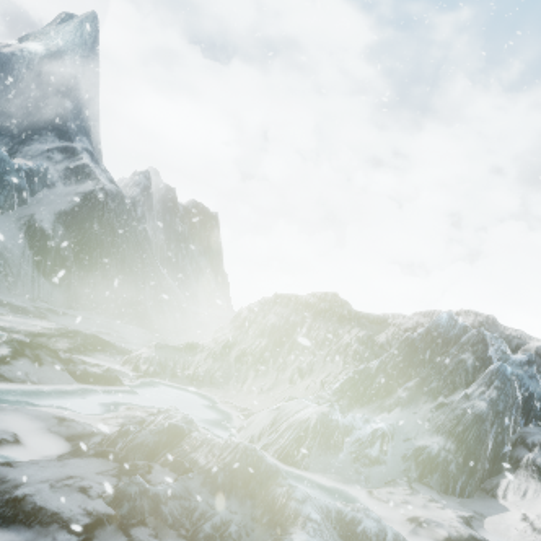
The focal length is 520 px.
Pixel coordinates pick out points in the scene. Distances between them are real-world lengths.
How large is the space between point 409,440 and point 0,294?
27.9m

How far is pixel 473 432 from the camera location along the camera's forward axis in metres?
14.1

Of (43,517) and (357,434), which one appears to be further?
(357,434)

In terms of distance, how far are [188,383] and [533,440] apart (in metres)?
11.9

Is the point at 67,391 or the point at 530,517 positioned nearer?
the point at 530,517

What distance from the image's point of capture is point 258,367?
2107cm

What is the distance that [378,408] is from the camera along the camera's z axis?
1595 centimetres

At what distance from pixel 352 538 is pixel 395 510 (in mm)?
3638

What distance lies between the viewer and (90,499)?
649 cm

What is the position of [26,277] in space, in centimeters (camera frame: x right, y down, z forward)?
(-1615, 63, 3533)

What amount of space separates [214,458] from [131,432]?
1.67m

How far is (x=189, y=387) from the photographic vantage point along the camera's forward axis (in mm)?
19557

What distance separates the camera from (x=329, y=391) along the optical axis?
1705 centimetres

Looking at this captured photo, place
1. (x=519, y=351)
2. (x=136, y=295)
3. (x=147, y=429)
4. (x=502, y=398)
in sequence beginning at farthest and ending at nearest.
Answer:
(x=136, y=295), (x=519, y=351), (x=502, y=398), (x=147, y=429)

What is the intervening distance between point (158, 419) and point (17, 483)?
2742 mm

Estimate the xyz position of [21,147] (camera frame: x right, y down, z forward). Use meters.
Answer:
(-22.84, -11.15, 49.60)

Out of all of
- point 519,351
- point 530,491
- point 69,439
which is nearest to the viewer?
point 69,439

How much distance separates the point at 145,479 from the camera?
7221mm

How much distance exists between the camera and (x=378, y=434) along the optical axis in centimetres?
1345

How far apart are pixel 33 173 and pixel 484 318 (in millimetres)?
36751

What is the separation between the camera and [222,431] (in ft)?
47.6

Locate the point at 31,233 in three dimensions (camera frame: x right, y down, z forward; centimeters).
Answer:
(-1714, -249, 3843)

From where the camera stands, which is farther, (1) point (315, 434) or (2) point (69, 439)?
(1) point (315, 434)
